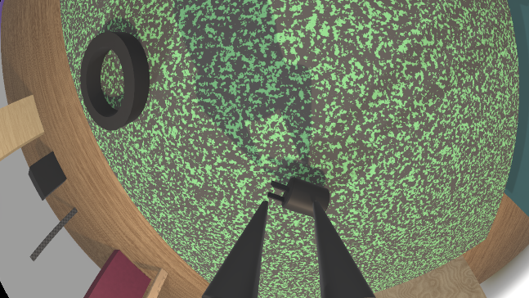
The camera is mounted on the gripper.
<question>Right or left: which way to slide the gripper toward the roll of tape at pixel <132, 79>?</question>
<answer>Pretty sure it's left.</answer>
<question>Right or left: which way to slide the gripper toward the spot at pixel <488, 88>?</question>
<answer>Pretty sure it's right.</answer>
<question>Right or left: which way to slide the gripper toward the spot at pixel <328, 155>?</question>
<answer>Pretty sure it's right.</answer>
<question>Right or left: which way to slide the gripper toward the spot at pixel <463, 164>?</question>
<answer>Pretty sure it's right.</answer>
